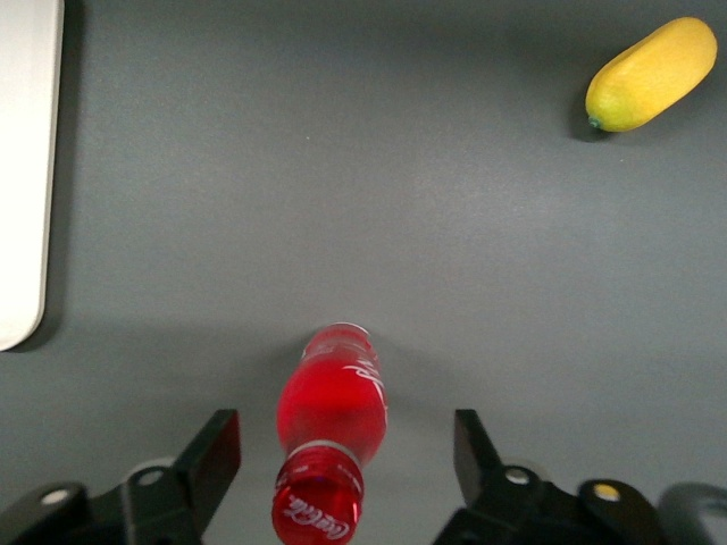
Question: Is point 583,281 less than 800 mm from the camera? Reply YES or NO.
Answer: YES

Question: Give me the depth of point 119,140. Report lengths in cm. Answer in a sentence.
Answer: The camera is separated from point 119,140 by 29.7 cm.

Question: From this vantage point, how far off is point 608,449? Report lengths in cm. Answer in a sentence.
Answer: Along the camera's viewing axis, point 608,449 is 32.5 cm out.

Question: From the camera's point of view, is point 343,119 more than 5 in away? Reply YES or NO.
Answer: YES

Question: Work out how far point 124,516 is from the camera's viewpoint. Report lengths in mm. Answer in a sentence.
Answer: The range from the camera to point 124,516 is 90 mm.

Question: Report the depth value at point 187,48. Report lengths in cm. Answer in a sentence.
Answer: Looking through the camera, point 187,48 is about 29.6 cm away.

